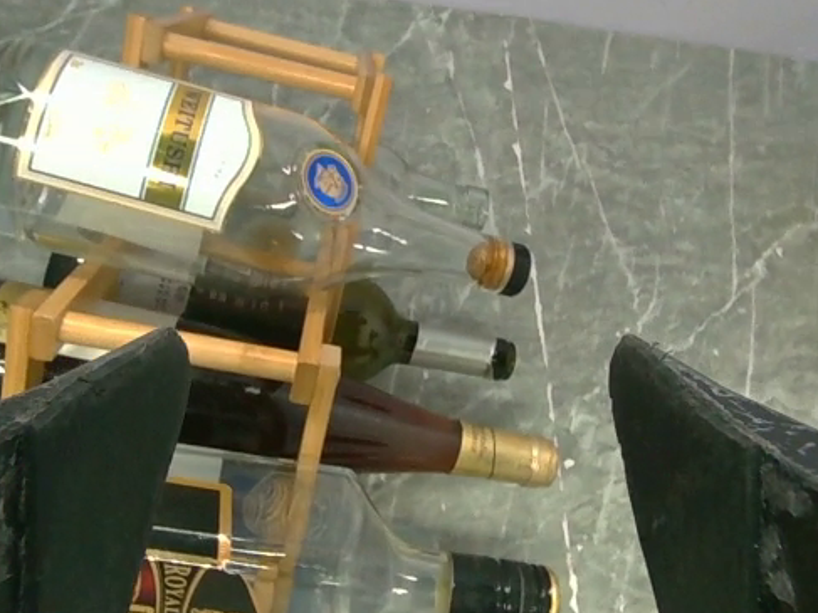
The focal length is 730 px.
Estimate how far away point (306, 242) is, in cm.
31.2
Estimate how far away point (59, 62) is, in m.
0.282
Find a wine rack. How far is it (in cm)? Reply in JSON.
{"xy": [178, 42], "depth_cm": 35.2}
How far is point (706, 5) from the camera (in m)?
0.755
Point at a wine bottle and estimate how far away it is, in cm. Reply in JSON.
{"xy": [133, 168], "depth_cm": 28.0}
